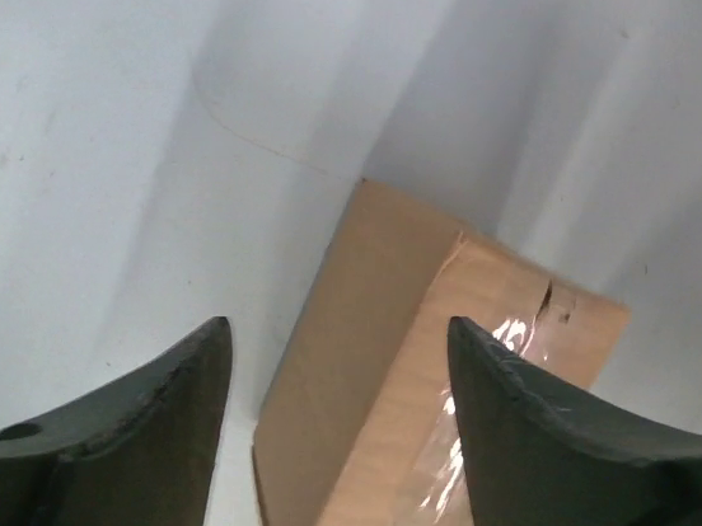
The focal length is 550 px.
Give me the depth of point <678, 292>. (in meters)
0.385 m
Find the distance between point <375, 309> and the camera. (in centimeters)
24.4 cm
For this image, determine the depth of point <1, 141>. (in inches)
10.5 in
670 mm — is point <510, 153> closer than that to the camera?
yes
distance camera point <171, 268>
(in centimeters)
30.4 cm
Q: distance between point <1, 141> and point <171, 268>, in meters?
0.103 m
